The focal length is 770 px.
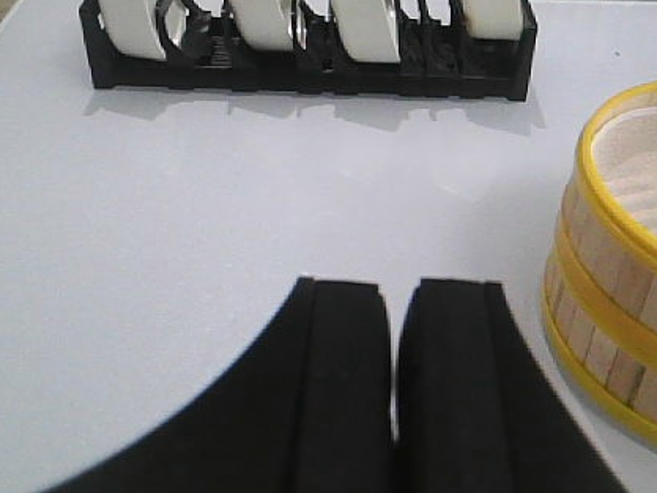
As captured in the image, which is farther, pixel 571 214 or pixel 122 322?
pixel 122 322

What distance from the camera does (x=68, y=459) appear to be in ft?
1.449

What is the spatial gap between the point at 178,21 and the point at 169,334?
1.253ft

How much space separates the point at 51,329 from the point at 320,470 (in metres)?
0.463

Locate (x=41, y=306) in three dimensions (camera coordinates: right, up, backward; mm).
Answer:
(-183, -37, -524)

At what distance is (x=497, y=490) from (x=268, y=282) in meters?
0.465

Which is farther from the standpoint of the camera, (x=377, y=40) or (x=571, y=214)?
(x=377, y=40)

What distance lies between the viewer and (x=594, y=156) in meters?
0.459

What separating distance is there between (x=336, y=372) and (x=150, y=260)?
1.566ft

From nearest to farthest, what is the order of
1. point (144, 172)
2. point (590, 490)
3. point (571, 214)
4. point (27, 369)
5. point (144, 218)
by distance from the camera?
point (590, 490)
point (571, 214)
point (27, 369)
point (144, 218)
point (144, 172)

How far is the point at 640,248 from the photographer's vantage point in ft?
1.263

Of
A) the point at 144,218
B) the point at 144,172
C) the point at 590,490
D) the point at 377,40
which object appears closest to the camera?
the point at 590,490

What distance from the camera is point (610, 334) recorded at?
431 mm

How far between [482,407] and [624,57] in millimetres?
790

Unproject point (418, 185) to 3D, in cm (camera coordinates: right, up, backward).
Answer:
(7.3, 5.0, -62.5)

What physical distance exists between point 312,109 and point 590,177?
0.341 m

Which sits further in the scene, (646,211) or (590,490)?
(646,211)

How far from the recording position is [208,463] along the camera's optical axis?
77 mm

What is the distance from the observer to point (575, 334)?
46.5 centimetres

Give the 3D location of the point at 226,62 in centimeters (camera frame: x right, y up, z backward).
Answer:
(-9.7, 17.5, -73.1)

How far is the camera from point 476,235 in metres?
0.579

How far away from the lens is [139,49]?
2.299 ft

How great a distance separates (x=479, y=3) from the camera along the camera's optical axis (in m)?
0.669
